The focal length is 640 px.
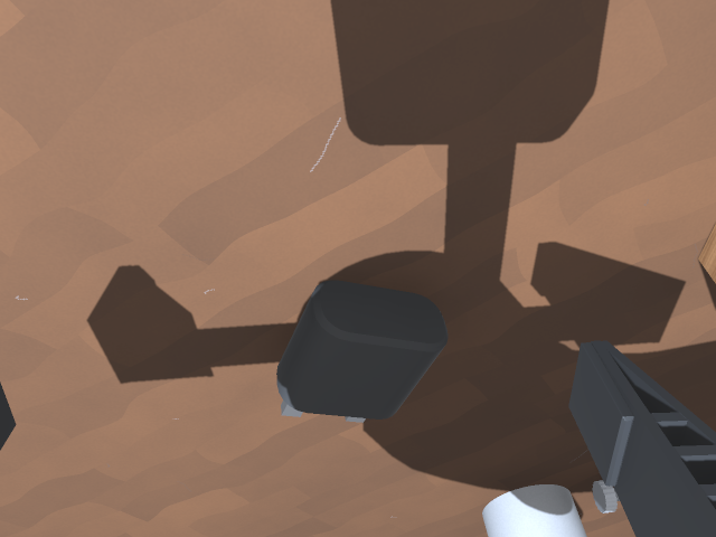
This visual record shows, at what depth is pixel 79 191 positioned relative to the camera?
148 millimetres

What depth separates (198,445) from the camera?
0.772ft

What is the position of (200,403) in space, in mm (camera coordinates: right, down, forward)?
(-53, 46, 216)

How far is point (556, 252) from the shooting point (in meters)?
0.185

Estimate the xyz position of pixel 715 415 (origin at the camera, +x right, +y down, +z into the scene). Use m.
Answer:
(0.152, 0.063, 0.273)

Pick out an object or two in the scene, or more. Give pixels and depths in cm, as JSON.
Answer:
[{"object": "bolt", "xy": [604, 497], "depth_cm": 29.5}, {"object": "charger", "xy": [358, 351], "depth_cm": 17.0}]

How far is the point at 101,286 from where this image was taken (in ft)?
0.561

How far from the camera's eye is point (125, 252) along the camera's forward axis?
163 millimetres

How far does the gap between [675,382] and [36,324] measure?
22.5cm

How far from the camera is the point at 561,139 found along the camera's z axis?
0.512ft

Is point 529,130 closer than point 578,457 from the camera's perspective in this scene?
Yes

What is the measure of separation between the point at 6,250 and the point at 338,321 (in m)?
0.084

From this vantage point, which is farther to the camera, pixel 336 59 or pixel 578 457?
pixel 578 457

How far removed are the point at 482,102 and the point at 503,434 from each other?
15.9 centimetres

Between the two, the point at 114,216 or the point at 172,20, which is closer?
the point at 172,20

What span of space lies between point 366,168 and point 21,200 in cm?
8.1

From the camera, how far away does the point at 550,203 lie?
6.72 inches

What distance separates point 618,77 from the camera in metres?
0.145
